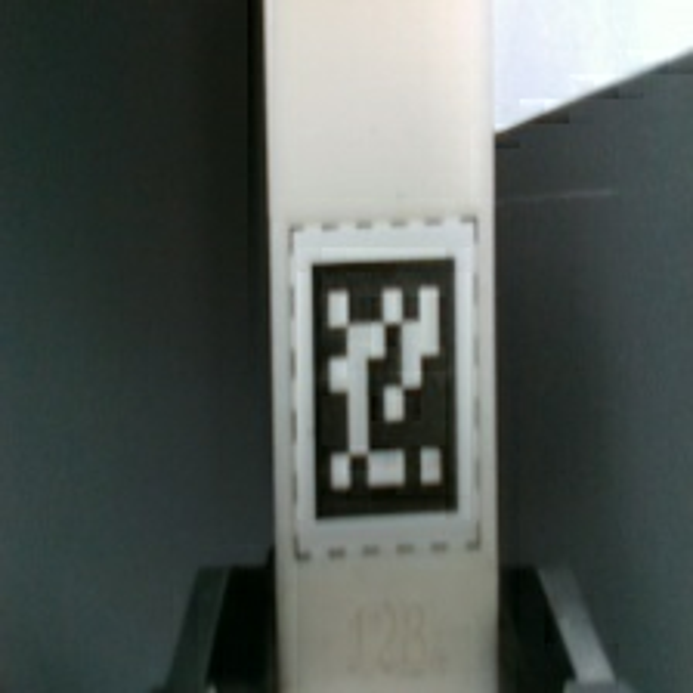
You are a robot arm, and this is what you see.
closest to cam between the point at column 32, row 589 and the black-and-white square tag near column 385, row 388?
The black-and-white square tag near column 385, row 388
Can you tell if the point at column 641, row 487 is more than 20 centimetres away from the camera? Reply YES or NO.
NO
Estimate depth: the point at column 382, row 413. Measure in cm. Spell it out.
Seven centimetres
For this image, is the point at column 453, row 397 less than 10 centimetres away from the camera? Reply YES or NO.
YES
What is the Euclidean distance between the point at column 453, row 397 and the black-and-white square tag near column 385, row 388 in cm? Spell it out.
One centimetre
